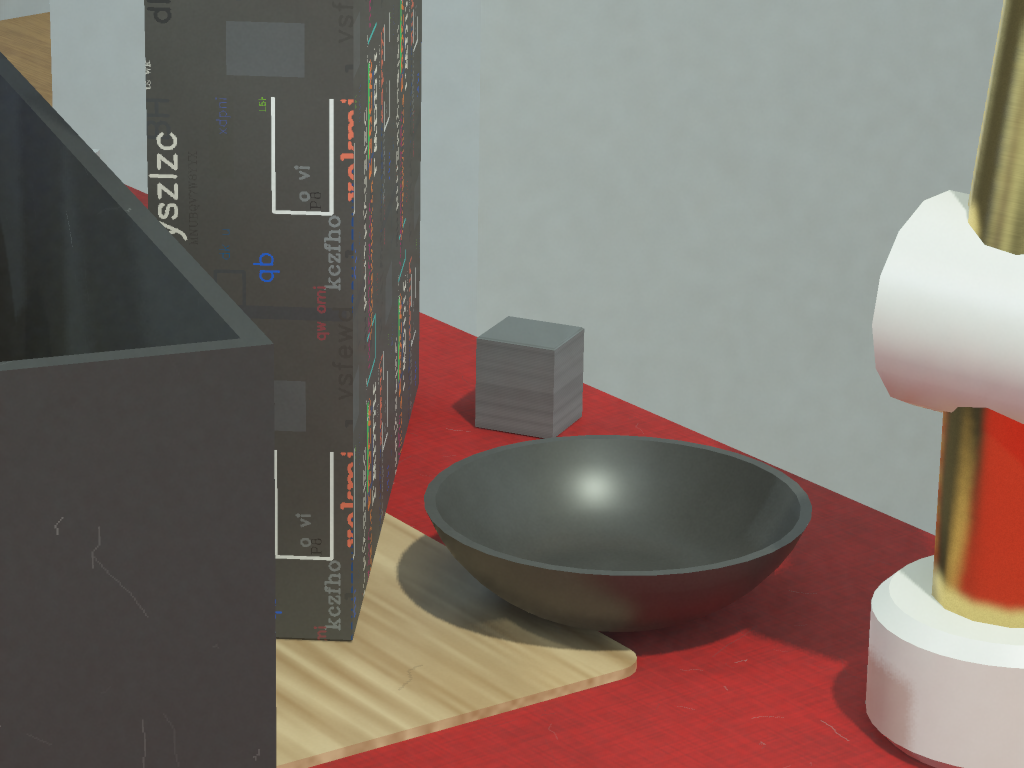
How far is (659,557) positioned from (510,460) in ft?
0.16

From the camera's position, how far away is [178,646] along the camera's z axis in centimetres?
71.9

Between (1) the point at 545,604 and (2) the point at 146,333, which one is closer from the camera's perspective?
(2) the point at 146,333

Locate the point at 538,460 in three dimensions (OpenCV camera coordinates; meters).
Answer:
(0.007, 0.021, 0.919)

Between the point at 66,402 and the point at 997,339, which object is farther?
the point at 997,339

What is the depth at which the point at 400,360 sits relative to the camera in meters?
0.97

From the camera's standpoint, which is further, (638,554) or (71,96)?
(71,96)

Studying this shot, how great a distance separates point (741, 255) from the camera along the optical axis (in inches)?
111.17

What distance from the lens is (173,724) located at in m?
0.72

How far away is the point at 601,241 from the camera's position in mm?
2723

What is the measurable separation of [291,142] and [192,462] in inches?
5.19

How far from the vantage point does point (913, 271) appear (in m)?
0.78

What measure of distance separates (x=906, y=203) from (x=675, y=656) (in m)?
2.10

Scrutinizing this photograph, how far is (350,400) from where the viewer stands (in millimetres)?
835

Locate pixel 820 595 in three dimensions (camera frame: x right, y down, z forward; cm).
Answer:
(8.2, 5.6, 89.8)

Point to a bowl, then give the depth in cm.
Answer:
(617, 527), 91.6 cm

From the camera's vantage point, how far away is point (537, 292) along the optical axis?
2696mm

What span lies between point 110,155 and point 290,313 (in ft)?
7.48
